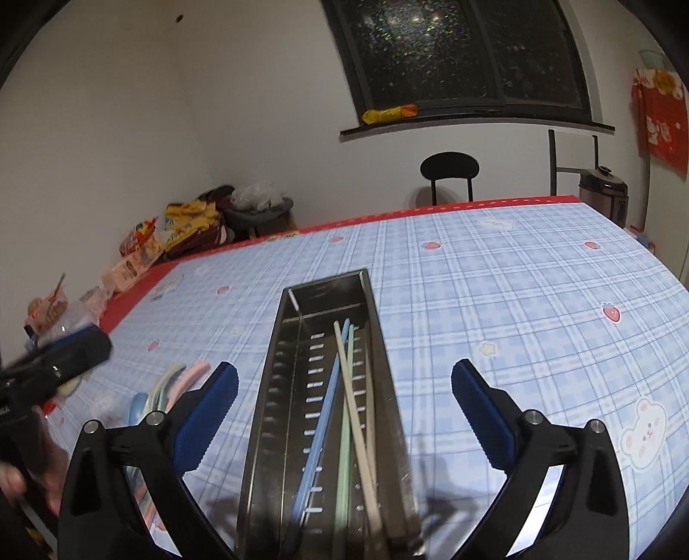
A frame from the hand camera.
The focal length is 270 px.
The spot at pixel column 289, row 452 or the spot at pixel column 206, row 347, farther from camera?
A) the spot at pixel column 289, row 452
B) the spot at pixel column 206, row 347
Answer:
B)
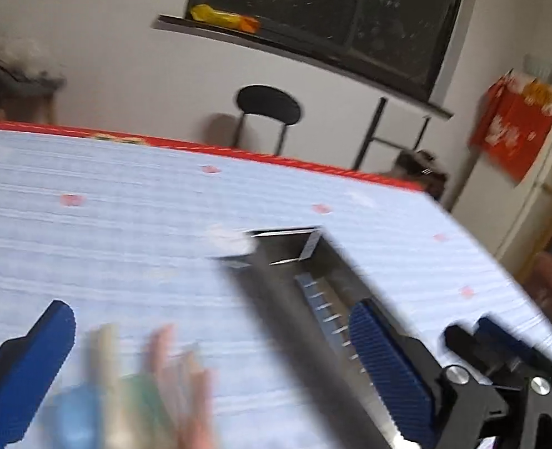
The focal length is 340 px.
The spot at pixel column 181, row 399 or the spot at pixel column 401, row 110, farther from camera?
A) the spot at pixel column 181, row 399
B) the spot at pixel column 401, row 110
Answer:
B)
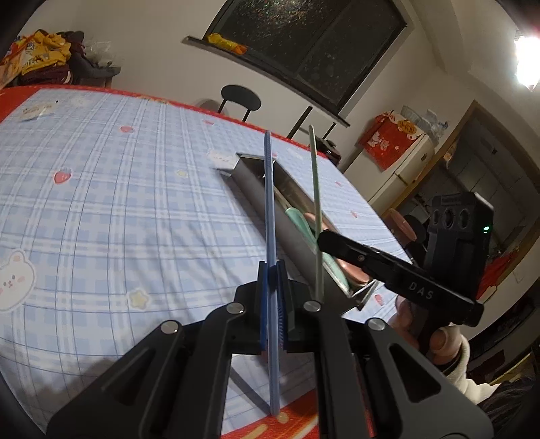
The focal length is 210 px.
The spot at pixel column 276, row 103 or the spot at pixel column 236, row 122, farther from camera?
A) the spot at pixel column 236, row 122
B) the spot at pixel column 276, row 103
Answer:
B)
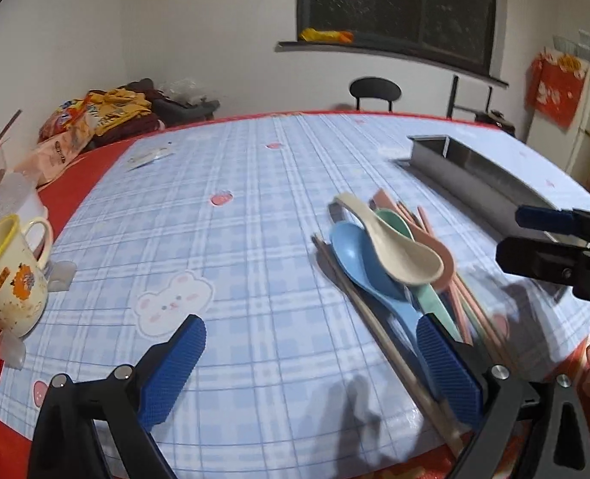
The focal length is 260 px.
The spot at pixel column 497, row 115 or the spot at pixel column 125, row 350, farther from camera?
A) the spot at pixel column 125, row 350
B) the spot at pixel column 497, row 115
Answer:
B)
